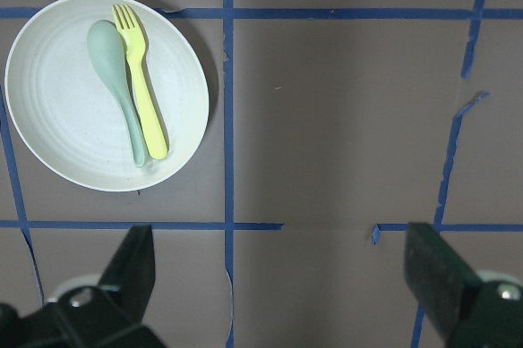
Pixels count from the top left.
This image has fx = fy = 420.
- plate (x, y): (56, 107)
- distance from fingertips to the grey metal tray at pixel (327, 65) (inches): no grey metal tray in view
